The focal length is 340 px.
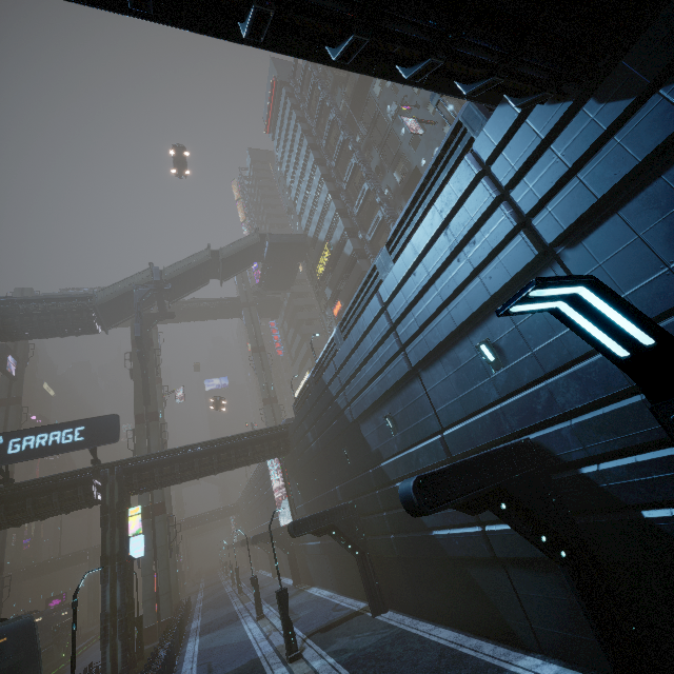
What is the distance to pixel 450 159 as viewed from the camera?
33.0 feet

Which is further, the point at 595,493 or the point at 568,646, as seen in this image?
the point at 568,646

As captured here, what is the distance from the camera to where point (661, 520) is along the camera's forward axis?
19.6 ft

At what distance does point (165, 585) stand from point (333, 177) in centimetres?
4353

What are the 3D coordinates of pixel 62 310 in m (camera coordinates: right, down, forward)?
(-26.69, -2.61, 32.78)

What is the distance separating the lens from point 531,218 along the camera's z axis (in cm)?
777

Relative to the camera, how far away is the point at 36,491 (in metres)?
21.6

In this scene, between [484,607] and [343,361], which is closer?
[484,607]

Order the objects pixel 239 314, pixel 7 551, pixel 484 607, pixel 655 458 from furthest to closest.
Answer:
pixel 7 551
pixel 239 314
pixel 484 607
pixel 655 458

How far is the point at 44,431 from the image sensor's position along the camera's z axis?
21547 mm

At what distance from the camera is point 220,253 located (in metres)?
41.2

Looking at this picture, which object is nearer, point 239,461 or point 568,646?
point 568,646

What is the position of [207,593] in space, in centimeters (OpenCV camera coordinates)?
(-1799, 3576, 4700)

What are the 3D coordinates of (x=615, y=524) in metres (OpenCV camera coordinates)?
(5.51, 3.72, 6.67)

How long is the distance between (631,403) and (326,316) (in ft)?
135

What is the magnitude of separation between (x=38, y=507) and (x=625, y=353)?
30541mm

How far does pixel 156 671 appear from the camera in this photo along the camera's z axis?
54.6 feet

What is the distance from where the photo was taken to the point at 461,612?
11414mm

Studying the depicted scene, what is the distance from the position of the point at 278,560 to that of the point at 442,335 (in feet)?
135

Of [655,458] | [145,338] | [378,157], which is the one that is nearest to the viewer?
[655,458]

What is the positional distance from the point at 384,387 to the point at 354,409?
3377 millimetres

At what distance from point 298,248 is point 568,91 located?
140 ft

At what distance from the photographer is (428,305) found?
36.0 feet
